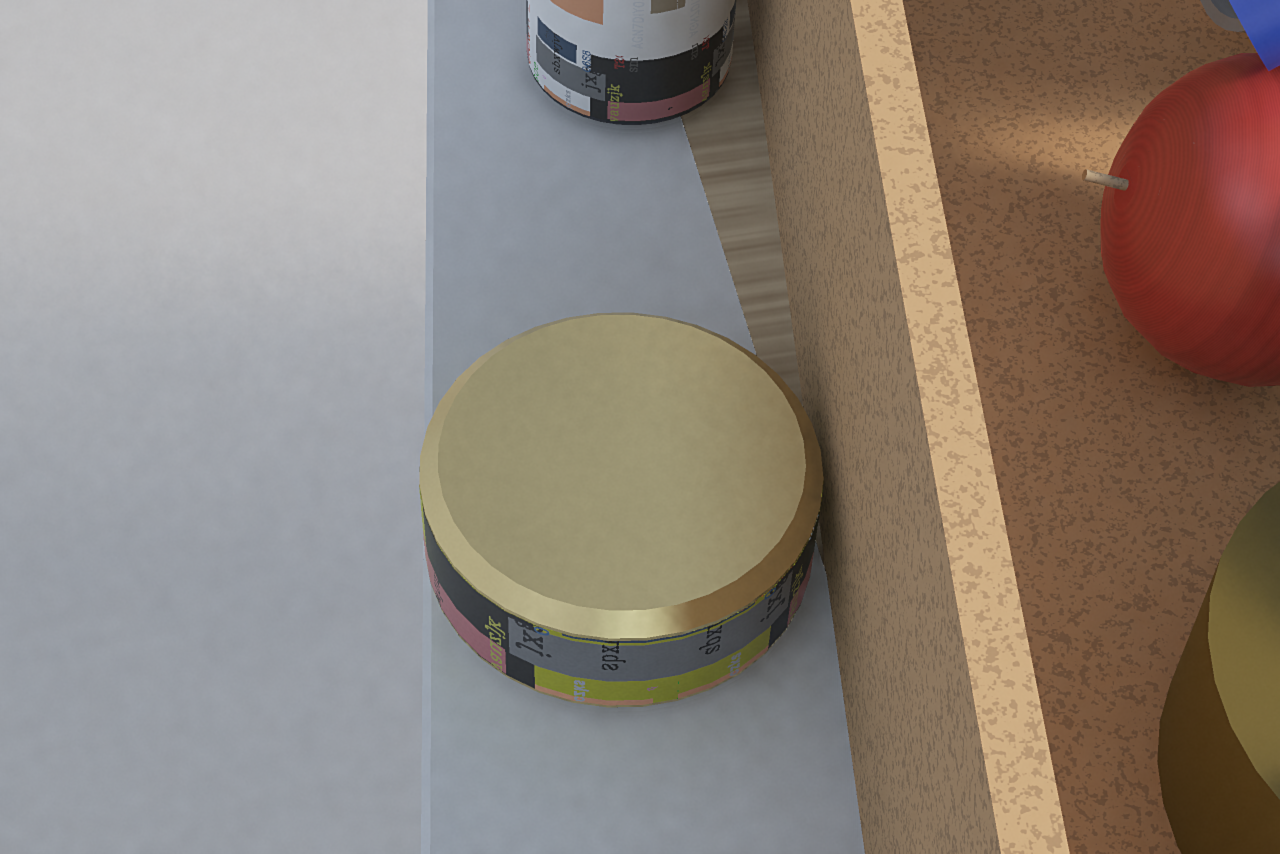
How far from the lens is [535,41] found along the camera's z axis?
1.925 ft

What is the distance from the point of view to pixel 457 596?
484 mm

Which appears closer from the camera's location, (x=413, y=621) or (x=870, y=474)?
(x=870, y=474)

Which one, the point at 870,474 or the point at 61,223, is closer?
the point at 870,474

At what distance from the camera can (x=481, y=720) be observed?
489 mm

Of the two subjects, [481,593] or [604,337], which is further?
[604,337]

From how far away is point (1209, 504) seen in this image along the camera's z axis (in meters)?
0.524

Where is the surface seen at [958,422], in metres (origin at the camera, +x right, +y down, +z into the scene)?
(0.053, -0.001, 0.388)

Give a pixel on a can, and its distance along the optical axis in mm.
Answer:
[620,508], 480 mm

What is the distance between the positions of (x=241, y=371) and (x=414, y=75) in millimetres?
253

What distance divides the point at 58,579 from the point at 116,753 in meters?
0.113

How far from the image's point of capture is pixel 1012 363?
547 millimetres

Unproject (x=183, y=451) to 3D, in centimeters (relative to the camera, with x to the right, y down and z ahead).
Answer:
(-25.1, 1.3, 128.3)

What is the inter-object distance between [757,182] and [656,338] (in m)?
0.091

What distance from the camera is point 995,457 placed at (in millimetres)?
530

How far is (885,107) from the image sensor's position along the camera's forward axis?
432 mm

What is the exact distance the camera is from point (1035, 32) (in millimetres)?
615

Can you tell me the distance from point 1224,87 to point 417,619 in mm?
776
